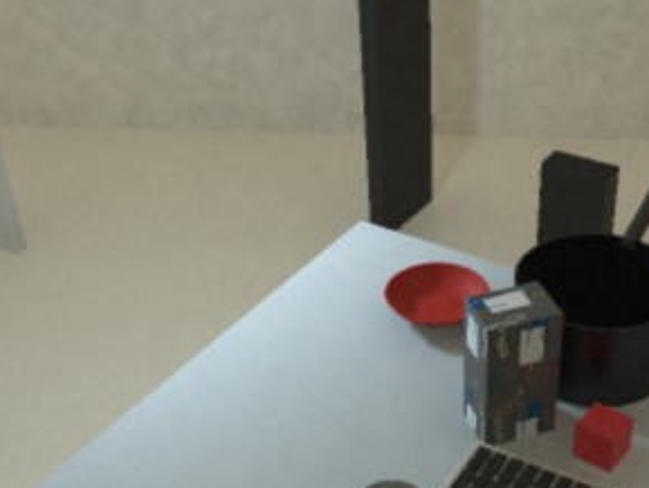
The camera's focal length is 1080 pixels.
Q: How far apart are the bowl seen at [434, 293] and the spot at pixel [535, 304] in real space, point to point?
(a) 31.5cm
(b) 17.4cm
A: a
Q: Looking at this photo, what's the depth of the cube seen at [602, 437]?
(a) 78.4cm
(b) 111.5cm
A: b
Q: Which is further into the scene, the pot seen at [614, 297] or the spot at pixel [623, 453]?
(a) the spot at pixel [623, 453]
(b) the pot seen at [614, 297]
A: b
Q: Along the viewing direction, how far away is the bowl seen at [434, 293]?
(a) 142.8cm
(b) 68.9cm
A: a
